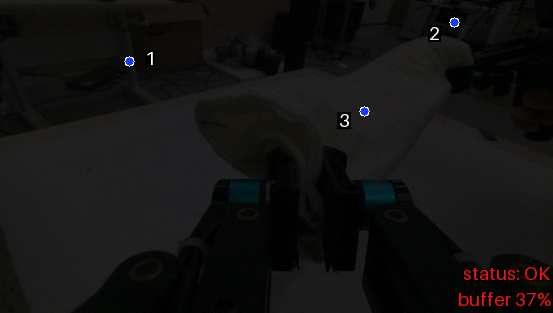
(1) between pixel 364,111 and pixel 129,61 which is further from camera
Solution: pixel 129,61
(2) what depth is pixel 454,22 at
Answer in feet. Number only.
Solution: 11.5
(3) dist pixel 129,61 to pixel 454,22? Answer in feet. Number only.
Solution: 12.3
